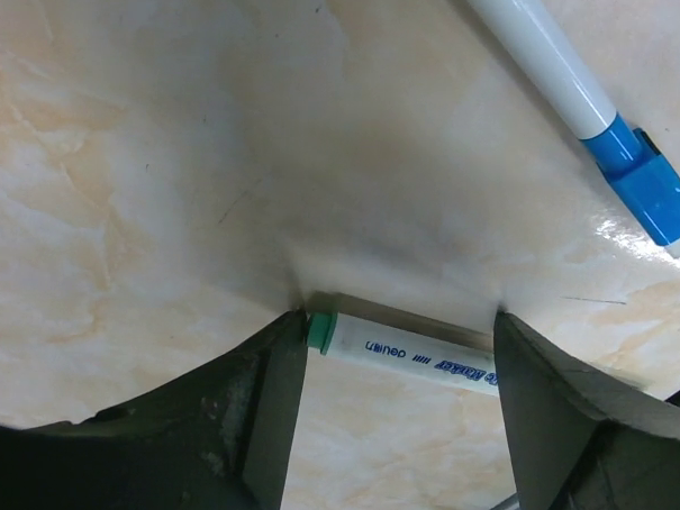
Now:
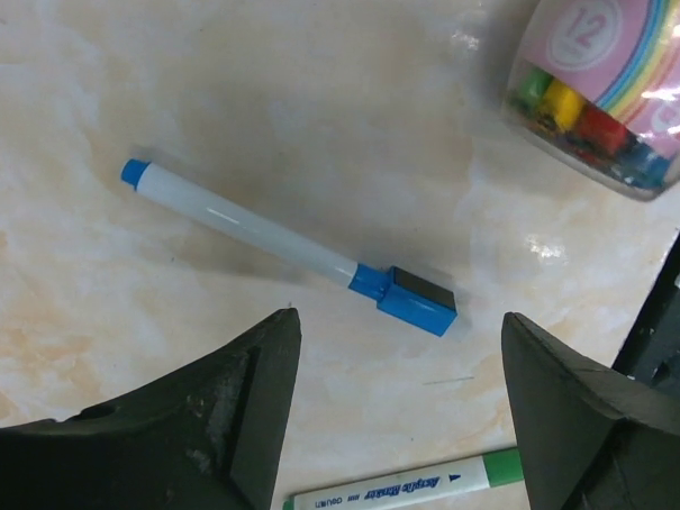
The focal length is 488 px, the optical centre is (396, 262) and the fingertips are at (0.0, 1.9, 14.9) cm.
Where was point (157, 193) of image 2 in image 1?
out of view
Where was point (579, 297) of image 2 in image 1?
out of view
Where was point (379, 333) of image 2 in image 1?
[557, 217]
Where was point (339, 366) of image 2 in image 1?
[474, 250]
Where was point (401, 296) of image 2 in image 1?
[659, 176]
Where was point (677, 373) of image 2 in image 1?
out of view
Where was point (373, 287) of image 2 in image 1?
[622, 150]
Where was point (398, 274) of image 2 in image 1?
[651, 144]
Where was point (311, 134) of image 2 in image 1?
out of view
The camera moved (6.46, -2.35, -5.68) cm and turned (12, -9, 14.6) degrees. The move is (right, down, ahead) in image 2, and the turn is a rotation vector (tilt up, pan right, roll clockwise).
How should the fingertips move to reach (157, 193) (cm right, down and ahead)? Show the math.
Same point in image 1: out of view, so can't triangulate
Depth by eye ~ 14.0 cm
Right of the camera = (x - centre x) * depth / focal length = (157 - 396) * 14.0 / 488 = -6.9 cm
Down from the camera = (y - centre y) * depth / focal length = (193 - 262) * 14.0 / 488 = -2.0 cm
From the fingertips = (right, down, depth) - fingertips = (-6.9, -2.0, 14.0) - (0.0, 1.9, 14.9) = (-6.9, -3.9, -0.9) cm
Between the fingers? no
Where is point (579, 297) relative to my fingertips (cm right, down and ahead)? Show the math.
Same point in image 1: out of view, so can't triangulate
Depth by eye ~ 16.7 cm
Right of the camera = (x - centre x) * depth / focal length = (579 - 396) * 16.7 / 488 = 6.3 cm
Down from the camera = (y - centre y) * depth / focal length = (297 - 262) * 16.7 / 488 = 1.2 cm
From the fingertips = (right, down, depth) - fingertips = (6.3, 1.2, 16.7) - (0.0, 1.9, 14.9) = (6.3, -0.7, 1.8) cm
Between the fingers? no
